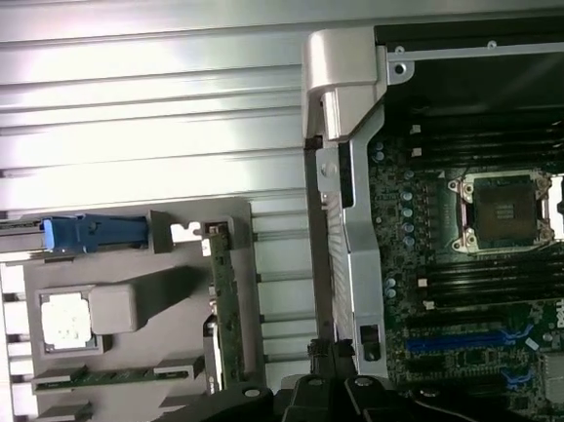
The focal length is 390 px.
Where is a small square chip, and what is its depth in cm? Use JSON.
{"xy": [505, 211], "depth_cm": 35.6}
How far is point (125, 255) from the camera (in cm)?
36.5
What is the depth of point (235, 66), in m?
0.367
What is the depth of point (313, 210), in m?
0.354
